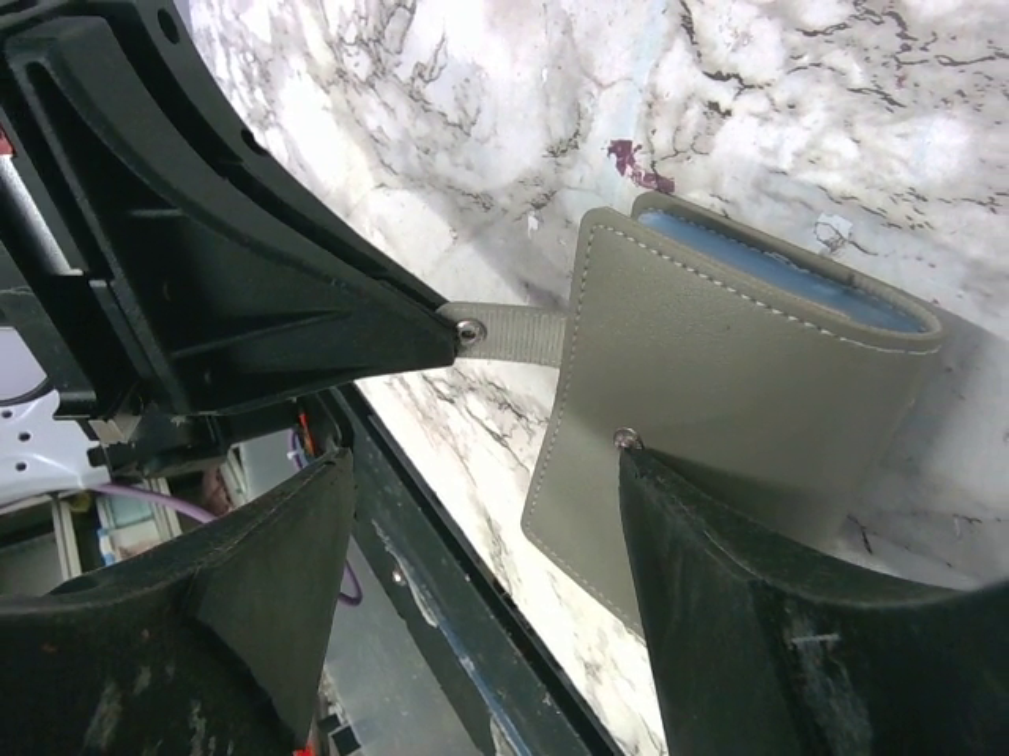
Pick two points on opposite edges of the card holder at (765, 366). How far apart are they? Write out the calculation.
Physical size ≈ 6.9 cm
Opposite edges: (560, 375), (852, 494)
Apparent size = sqrt((852 - 560)^2 + (494 - 375)^2) = 315 px
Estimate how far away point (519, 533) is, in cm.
26.9
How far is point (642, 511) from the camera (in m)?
0.121
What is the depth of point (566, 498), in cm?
16.9
